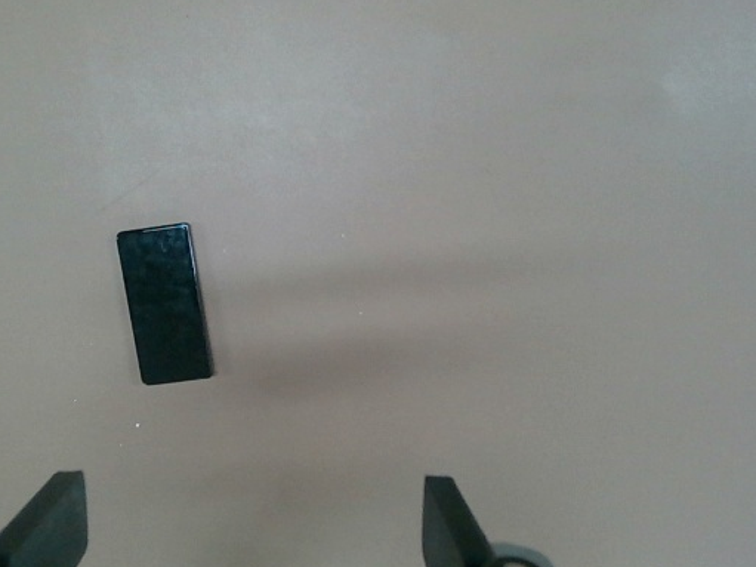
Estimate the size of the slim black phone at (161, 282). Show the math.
Actual span ≈ 15.6 cm
Edge pixels: (152, 228), (178, 381)
Span in the image = √((178 − 152)² + (381 − 228)²) = 155 px
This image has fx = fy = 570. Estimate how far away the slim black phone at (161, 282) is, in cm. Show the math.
Depth = focal length × actual span / span in the image = 570 × 15.6 / 155 = 57.4 cm
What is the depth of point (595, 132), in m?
0.55
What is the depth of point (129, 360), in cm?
58.4
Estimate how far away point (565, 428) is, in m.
0.60
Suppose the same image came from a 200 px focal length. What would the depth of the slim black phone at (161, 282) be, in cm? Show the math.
Depth = focal length × actual span / span in the image = 200 × 15.6 / 155 = 20.1 cm
